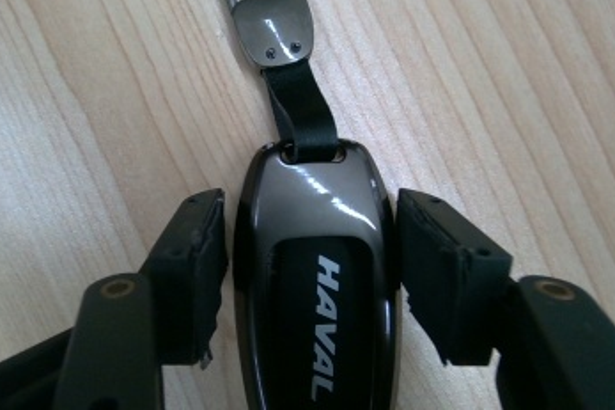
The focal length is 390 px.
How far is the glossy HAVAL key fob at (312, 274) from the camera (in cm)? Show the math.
Physical size ≈ 3.6 cm
Endpoints: (234, 274), (396, 274)
Size in the image = 396 - 234 = 162 px
Distance from the camera = focal length · physical size / size in the image = 390 · 3.6 / 162 = 8.7 cm
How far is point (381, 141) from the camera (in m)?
0.111
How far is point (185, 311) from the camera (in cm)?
6.8
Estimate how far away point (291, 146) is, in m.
0.086
